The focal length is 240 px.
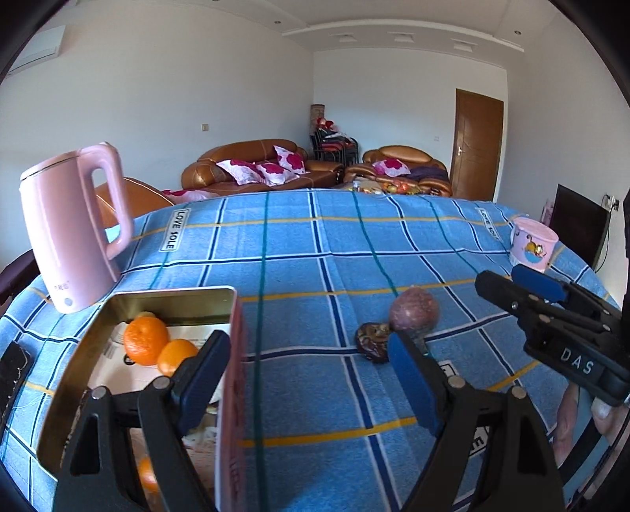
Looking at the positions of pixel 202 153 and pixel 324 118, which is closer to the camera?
pixel 202 153

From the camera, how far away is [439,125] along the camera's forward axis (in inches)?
120.12

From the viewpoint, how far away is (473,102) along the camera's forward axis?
2551mm

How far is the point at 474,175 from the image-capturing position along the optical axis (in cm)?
317.8

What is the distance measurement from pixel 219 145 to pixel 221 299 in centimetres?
287.3

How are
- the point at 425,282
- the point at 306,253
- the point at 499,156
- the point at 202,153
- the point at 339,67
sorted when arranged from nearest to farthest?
the point at 425,282 → the point at 306,253 → the point at 202,153 → the point at 499,156 → the point at 339,67

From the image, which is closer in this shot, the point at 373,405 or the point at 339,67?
the point at 373,405

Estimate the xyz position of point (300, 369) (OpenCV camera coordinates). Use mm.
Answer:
(-6, 81, 184)

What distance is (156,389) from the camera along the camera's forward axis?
0.064 meters

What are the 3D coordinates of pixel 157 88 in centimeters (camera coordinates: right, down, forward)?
(-146.7, -175.6, 148.6)

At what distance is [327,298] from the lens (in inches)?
10.26

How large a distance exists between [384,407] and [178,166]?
2.664 meters

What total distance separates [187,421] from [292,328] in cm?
16.5

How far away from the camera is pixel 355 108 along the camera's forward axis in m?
3.541

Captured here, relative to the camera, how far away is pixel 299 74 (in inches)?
125.37

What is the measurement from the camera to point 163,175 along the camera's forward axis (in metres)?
1.959

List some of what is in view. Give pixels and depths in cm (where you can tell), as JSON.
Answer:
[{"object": "pink kettle", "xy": [73, 229]}, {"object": "black phone", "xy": [12, 374]}, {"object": "pink tin tray", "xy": [232, 374], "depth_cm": 14.1}, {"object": "dark brown fruit", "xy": [372, 341], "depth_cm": 18.8}, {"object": "round purple fruit", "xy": [414, 313], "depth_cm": 18.8}]

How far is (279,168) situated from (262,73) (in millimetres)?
1724
